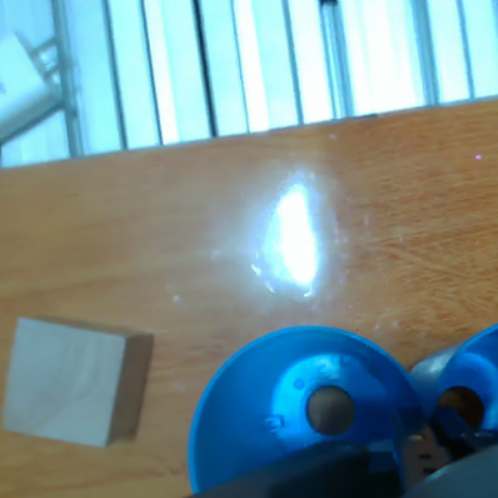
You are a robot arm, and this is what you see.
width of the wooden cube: 6.2 centimetres
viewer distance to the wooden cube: 28.9 centimetres
